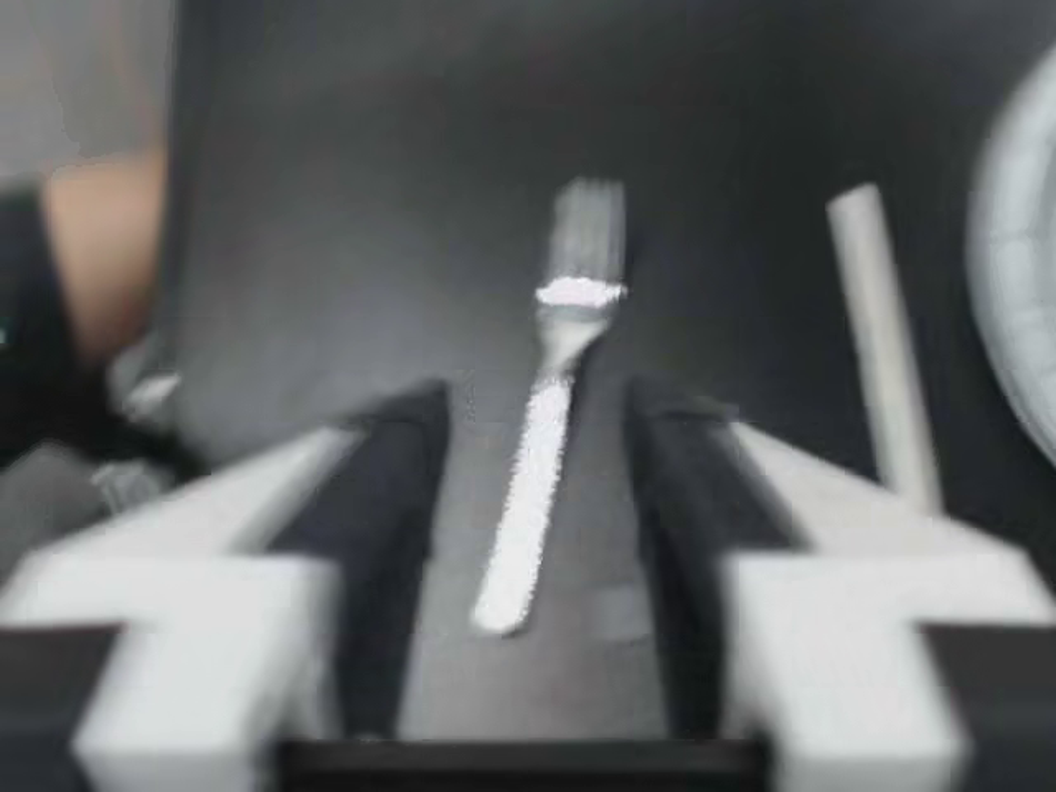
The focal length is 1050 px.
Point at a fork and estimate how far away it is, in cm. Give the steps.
Pixel: (581, 292)
Edge pixels: (507, 633), (604, 182)
Span in the image = sqrt((604 - 507)^2 + (633 - 182)^2) = 461 px
Physical span: about 19.1 cm
Depth = focal length * physical span / span in the image = 1050 * 19.1 / 461 = 43.5 cm
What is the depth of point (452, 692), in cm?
39.8
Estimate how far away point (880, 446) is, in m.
0.380
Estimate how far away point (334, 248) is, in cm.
47.7
